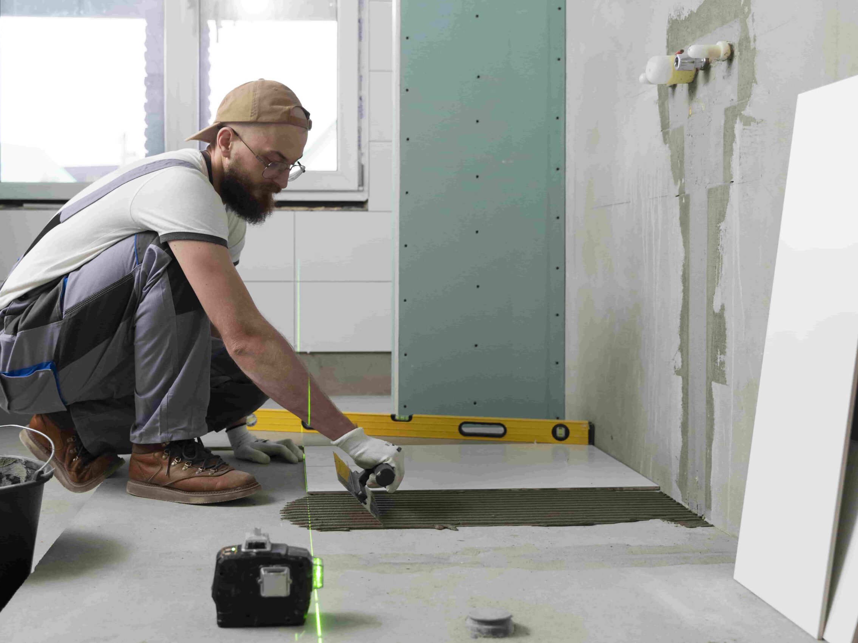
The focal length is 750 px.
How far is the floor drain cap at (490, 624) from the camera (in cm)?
93.9
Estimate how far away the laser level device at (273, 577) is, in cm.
96.1
